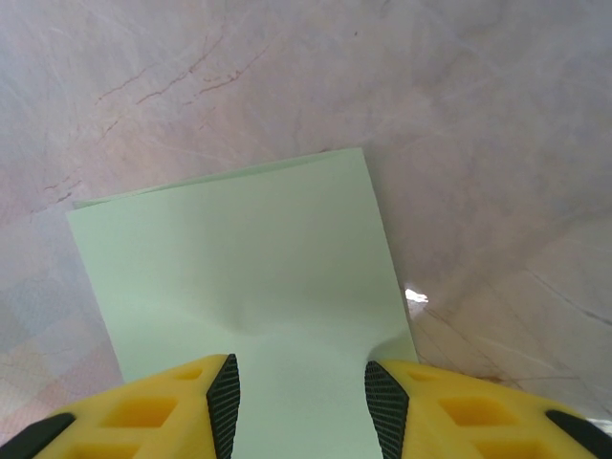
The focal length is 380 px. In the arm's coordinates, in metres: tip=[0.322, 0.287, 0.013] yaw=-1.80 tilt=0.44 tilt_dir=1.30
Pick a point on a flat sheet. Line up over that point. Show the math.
Flat sheet: pixel (249, 258)
Where the gripper would land: (316, 358)
Error right in the picture: about -0.018 m
Error up in the picture: about 0.026 m
Picture right, in the arm's axes = (cos(yaw), sin(yaw)) = (cos(-1.80), sin(-1.80)) = (-0.227, -0.974)
Picture up, in the arm's axes = (-sin(yaw), cos(yaw)) = (0.974, -0.227)
Move = error right * picture right + error up * picture up = -0.018 * (-0.227, -0.974) + 0.026 * (0.974, -0.227) = (0.029, 0.012) m
Target = tip + move = (0.322, 0.287) + (0.029, 0.012) = (0.351, 0.299) m
Length of the move = sqrt(0.029^2 + 0.012^2) = 0.031 m
Lined up to begin with (within 0.02 m)? 0.031 >= 0.02, so no
